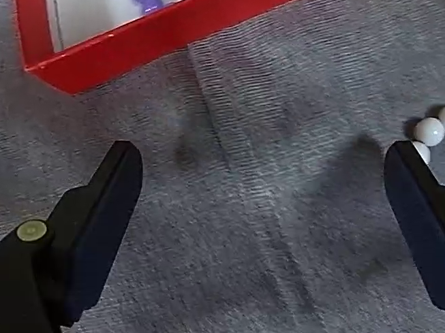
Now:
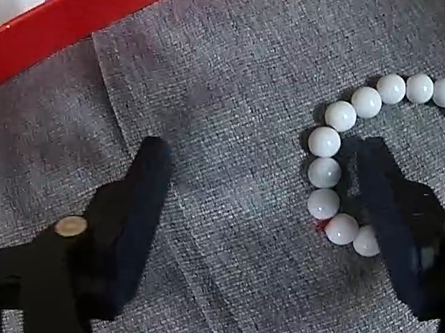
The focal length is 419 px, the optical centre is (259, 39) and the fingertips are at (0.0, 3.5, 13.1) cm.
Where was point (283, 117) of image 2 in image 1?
[378, 133]
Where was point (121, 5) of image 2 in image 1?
[221, 19]
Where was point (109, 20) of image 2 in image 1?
[207, 32]
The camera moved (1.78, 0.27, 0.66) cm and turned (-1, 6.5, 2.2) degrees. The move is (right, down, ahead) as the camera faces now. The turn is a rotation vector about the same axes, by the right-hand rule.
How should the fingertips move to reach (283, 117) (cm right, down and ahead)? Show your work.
Same point in image 1: (378, 133)
Lens distortion: too large to triangulate
Depth ≈ 13.0 cm
Right of the camera = (x - centre x) · depth / focal length = (283 - 259) · 13.0 / 419 = 0.7 cm
Down from the camera = (y - centre y) · depth / focal length = (117 - 39) · 13.0 / 419 = 2.4 cm
Offset = (right, down, depth) - fingertips = (0.7, 2.4, 13.0) - (0.0, 3.5, 13.1) = (0.7, -1.1, -0.1) cm
Would the fingertips close on that exact spot? maybe
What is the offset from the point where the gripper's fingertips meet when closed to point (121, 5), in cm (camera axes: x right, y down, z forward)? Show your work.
Same point in image 1: (221, 19)
Lens distortion: too large to triangulate
Depth ≈ 13.9 cm
Right of the camera ≈ -4.8 cm
Down from the camera ≈ -1.2 cm
Offset = (right, down, depth) - fingertips = (-4.8, -1.2, 13.9) - (0.0, 3.5, 13.1) = (-4.8, -4.7, 0.8) cm
Would the fingertips close on that exact spot? no
